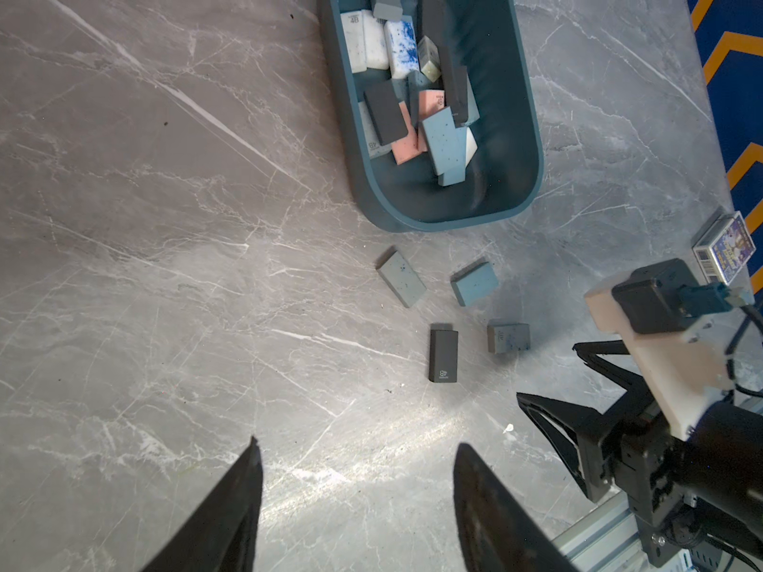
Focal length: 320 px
Prompt: Straight-line distance, gripper fingertips to the teal storage box seen at (535, 163) in centimeters?
Response: Roughly 27.2 centimeters

